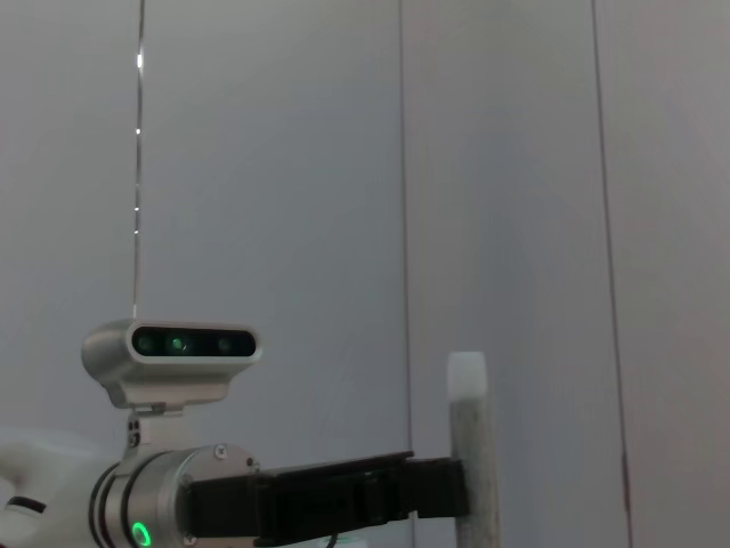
In the comparison between the point at (587, 411) and the point at (5, 88), the closer to the camera is the point at (587, 411).
Comparing the point at (556, 494) with the point at (222, 236), the object at greater depth is the point at (222, 236).
From the point at (112, 87) to the point at (222, 236) it is 22.2 cm.
Judging by eye, the point at (199, 170) is 89.2 cm from the camera.
